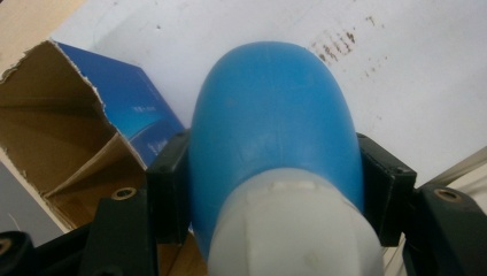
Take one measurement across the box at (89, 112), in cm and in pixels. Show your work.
Physical size: about 18.4 cm
Opposite edges: (20, 175), (139, 68)
Size in pixels = sqrt((139 - 20)^2 + (175 - 68)^2) = 160 px
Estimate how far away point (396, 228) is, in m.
0.08
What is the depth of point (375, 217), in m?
0.08
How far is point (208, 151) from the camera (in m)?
0.08
